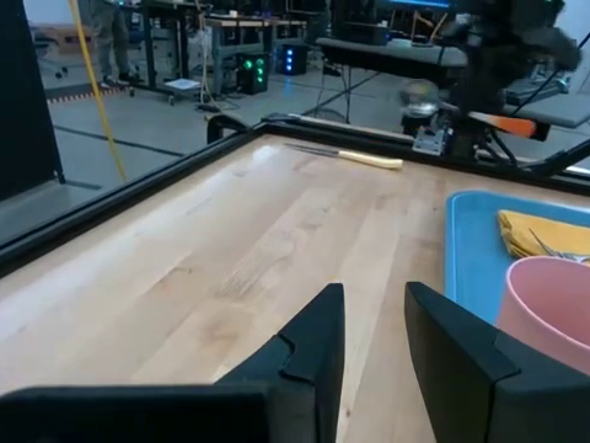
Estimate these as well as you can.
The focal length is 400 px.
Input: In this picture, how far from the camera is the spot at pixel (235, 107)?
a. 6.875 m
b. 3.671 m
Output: b
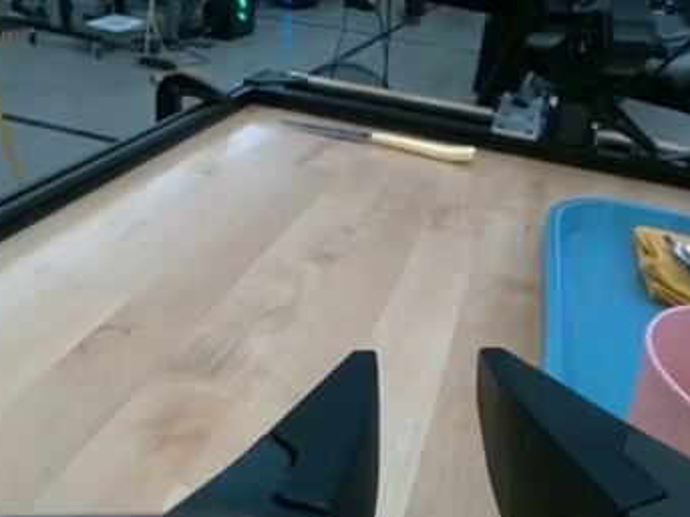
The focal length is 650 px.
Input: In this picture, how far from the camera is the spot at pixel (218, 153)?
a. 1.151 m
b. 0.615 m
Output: b
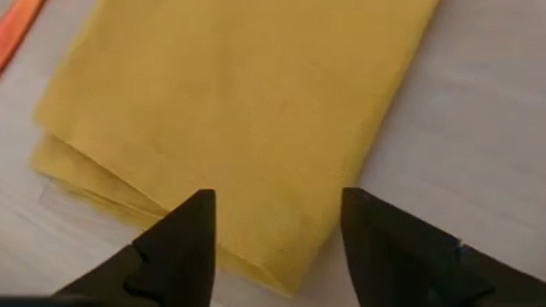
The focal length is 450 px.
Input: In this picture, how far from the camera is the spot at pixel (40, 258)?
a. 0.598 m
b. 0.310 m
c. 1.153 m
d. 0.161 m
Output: d
